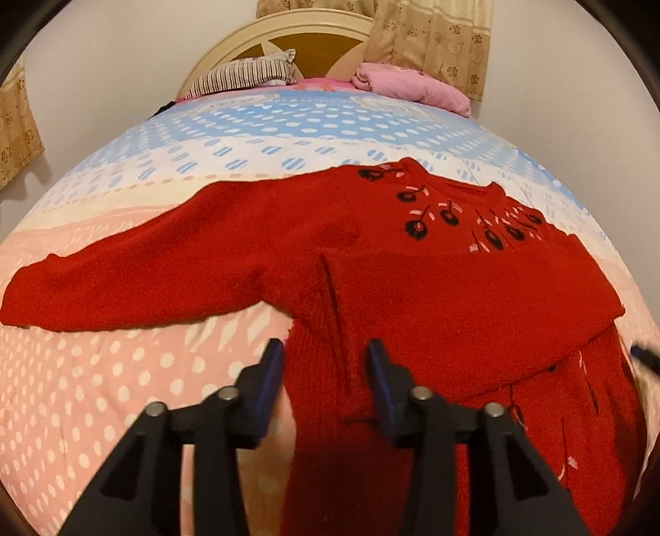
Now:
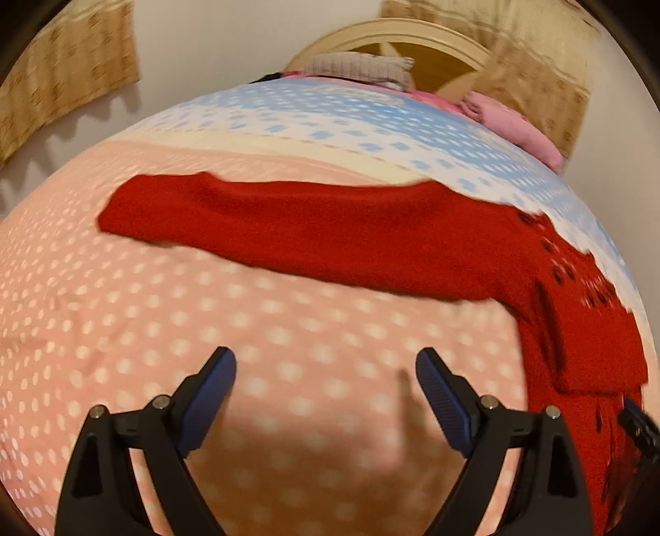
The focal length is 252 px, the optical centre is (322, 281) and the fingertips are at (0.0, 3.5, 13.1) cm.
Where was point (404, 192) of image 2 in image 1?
[179, 211]
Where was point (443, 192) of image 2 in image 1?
[230, 189]
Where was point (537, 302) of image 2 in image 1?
[325, 285]
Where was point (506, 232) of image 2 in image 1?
[323, 203]
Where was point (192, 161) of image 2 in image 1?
[53, 242]
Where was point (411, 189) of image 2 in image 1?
[186, 203]
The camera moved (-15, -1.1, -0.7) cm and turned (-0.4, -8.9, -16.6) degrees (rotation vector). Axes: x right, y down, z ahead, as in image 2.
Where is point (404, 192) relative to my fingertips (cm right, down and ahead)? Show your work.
Match in image 1: (179, 211)
Lens distortion: too large to triangulate
Depth by eye ≈ 21.5 cm
Right of the camera ≈ 7.6 cm
Down from the camera ≈ -8.2 cm
Offset = (right, down, depth) − fingertips = (7.6, -8.2, 21.5) − (0.0, 3.5, 13.1) = (7.6, -11.7, 8.4) cm
If I closed now, would that point be between the fingertips? no
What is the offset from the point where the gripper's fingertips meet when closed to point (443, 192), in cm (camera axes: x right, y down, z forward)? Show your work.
Match in image 1: (230, 189)
Lens distortion: too large to triangulate
Depth by eye ≈ 22.7 cm
Right of the camera ≈ 12.4 cm
Down from the camera ≈ -9.2 cm
Offset = (right, down, depth) − fingertips = (12.4, -9.2, 22.7) − (0.0, 3.5, 13.1) = (12.4, -12.7, 9.6) cm
If I closed now, would that point be between the fingertips? no
